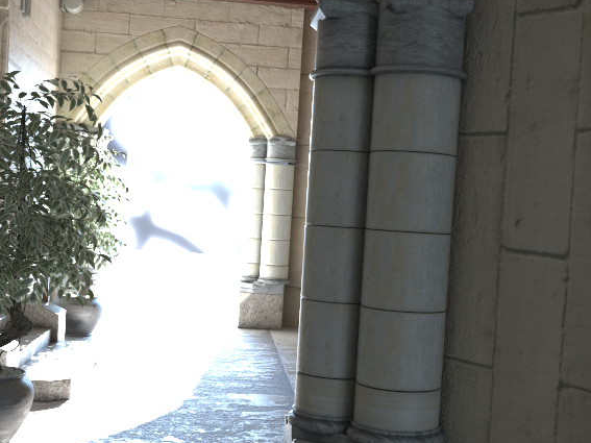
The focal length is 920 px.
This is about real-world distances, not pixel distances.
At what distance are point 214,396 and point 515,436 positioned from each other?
3.01 meters

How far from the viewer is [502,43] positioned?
105 inches

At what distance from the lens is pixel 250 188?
8618 millimetres

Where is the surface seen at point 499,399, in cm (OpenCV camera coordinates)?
(59, 51, 261)

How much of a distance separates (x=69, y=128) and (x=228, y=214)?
8.16ft

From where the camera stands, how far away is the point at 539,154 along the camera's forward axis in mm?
2534

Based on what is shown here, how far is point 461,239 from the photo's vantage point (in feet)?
9.11

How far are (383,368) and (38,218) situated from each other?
181 cm

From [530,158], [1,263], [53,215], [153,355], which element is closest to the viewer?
[530,158]

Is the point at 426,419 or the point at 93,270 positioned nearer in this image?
the point at 426,419

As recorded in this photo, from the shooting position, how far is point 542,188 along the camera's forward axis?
2519 mm

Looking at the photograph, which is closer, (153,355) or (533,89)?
(533,89)

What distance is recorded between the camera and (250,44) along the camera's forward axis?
843 centimetres

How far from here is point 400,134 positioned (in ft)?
8.73

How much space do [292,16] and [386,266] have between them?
20.1 feet

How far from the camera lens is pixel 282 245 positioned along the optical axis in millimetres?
8465

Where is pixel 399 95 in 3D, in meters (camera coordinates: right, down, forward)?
(0.30, -0.36, 2.67)

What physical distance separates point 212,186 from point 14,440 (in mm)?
6279

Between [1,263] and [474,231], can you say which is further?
[1,263]

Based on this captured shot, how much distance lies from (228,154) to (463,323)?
7.70m

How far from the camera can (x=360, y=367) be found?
2744 mm

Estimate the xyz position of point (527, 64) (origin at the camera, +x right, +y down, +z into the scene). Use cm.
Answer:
(66, -44, 259)

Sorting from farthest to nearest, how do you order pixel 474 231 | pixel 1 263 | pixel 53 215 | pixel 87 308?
pixel 87 308
pixel 53 215
pixel 1 263
pixel 474 231
